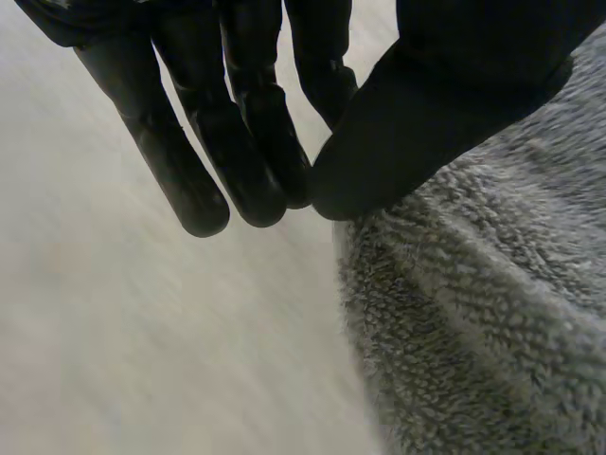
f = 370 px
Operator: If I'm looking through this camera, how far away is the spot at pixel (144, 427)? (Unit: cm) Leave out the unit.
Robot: 42.5
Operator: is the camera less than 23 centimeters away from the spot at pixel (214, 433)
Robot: no
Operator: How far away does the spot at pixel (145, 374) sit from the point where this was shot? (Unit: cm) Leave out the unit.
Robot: 43.6
